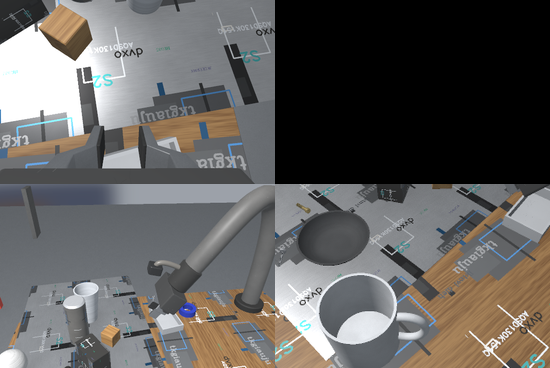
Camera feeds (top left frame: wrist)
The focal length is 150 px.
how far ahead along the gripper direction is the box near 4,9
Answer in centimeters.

8.1 cm

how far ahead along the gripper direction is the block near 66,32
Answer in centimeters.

6.4 cm

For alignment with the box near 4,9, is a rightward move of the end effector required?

nope

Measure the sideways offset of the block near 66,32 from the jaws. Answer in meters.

0.057 m to the left

